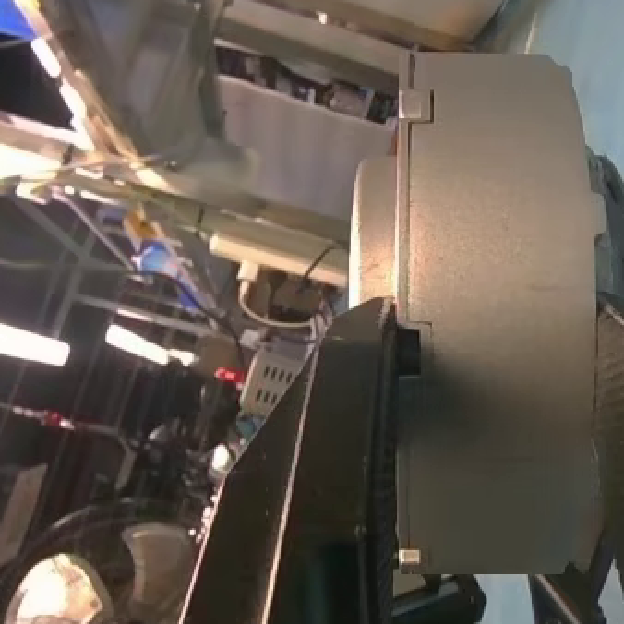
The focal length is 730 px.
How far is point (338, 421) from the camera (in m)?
0.070
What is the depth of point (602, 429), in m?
0.089
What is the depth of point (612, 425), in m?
0.086
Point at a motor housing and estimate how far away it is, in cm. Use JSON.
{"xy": [493, 290], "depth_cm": 9.2}
